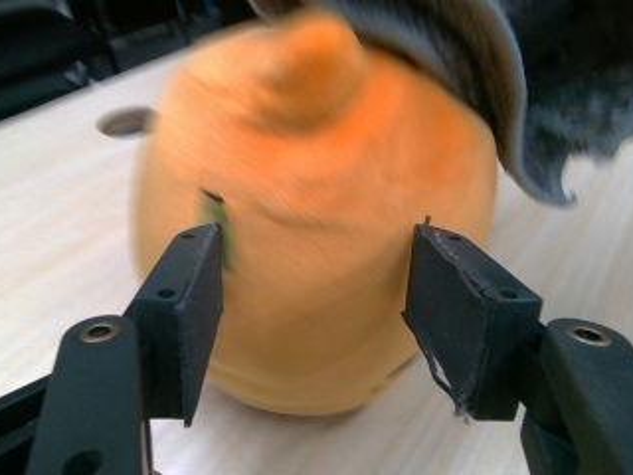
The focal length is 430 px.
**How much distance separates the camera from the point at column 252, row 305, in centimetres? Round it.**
Roughly 10 centimetres.

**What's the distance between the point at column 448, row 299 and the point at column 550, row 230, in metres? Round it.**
Roughly 0.19 metres.

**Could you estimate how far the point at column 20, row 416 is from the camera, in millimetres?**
That's 61 millimetres.

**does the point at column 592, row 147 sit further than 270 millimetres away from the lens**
Nope.

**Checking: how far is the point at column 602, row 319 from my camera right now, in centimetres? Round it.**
20 centimetres.

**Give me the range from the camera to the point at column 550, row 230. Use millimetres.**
I'd estimate 247 millimetres.

